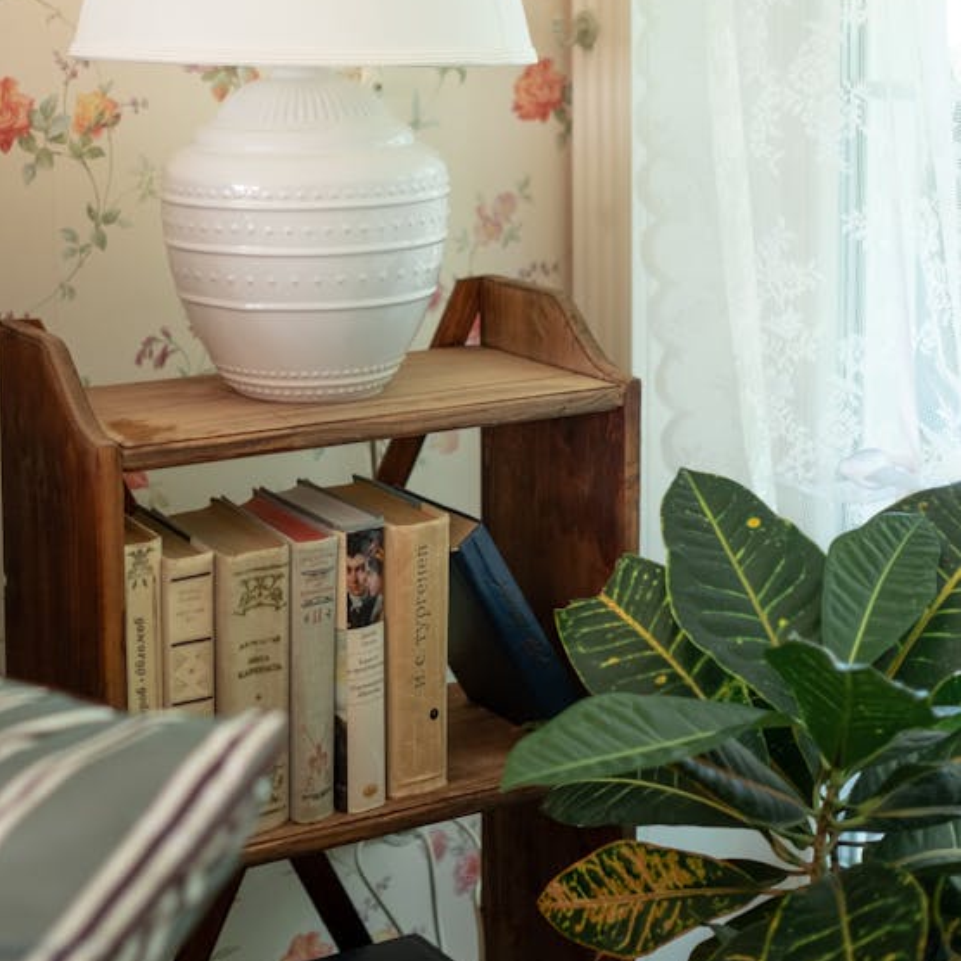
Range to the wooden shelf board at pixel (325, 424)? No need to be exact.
Its depth is about 1.94 metres.

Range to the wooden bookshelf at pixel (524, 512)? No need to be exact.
Its depth is about 2.20 metres.

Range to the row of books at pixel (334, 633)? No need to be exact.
Its depth is about 1.99 metres.

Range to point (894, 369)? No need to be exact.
Its depth is about 2.04 metres.

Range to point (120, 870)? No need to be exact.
Its depth is about 1.32 metres.

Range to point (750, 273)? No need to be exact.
Its depth is about 2.15 metres.

